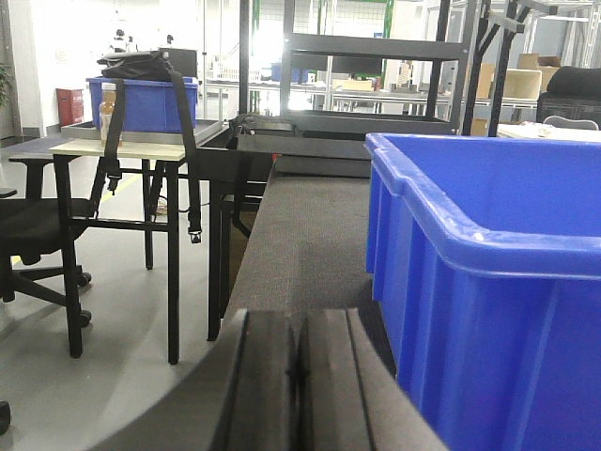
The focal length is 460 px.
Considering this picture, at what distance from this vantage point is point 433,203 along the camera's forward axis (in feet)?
0.819

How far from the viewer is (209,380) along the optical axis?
0.259 ft

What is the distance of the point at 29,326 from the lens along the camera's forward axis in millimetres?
1827

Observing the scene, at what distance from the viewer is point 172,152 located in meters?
1.391

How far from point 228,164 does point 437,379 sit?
4.015ft

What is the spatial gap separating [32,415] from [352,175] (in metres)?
1.195

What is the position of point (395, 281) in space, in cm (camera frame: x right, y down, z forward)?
(8.9, 6.5, 40.0)

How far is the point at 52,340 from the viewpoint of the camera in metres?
1.743

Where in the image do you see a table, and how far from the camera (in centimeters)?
[123,155], 135.9 centimeters

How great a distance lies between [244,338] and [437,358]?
8.41 inches

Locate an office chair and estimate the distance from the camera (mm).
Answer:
(38, 236), 1494 mm

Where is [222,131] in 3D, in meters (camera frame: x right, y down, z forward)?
(-0.268, -0.290, 1.783)

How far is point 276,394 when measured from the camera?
77 mm

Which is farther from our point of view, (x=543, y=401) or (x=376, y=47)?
(x=376, y=47)

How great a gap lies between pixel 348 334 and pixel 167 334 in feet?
5.987

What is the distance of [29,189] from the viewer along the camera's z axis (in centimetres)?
177.9

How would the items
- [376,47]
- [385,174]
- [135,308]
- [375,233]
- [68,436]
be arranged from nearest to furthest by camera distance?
[385,174] → [375,233] → [68,436] → [376,47] → [135,308]

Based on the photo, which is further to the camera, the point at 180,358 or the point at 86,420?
the point at 180,358

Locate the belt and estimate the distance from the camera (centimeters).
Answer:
(310, 236), 68.7 centimeters

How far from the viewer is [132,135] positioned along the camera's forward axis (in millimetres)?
1488
